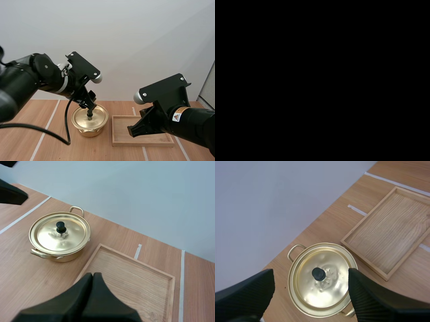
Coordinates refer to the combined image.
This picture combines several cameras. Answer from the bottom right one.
### Compute the depth of the tray at (389, 231) in camera coordinates. Use centimeters.
36.8

### 8.4 cm of clearance, enough for the knob at (318, 274)? Yes or no?
Yes

